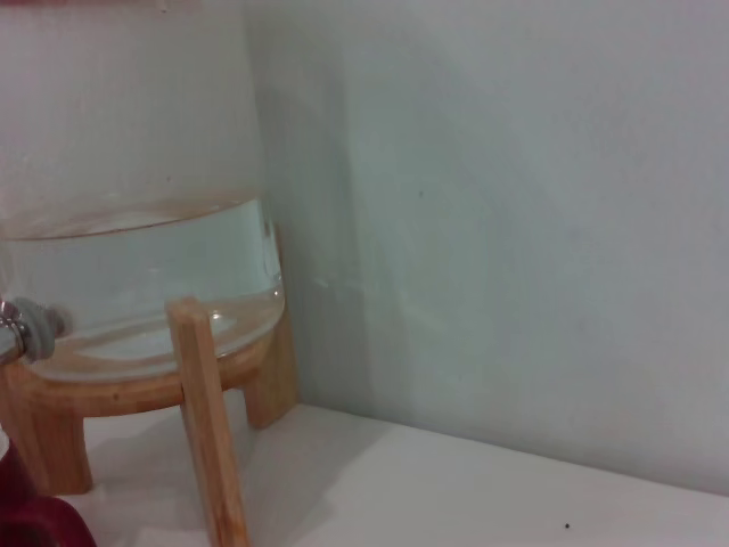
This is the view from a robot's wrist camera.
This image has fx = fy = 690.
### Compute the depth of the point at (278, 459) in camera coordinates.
Estimated at 47.4 centimeters.

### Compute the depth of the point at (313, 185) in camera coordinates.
Estimated at 47.2 centimeters.

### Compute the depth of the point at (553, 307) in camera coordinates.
Estimated at 41.5 centimeters.

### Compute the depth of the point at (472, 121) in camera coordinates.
Estimated at 40.2 centimeters.

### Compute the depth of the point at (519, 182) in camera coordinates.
Estimated at 40.0 centimeters.

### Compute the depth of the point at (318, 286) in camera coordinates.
Estimated at 50.1 centimeters.

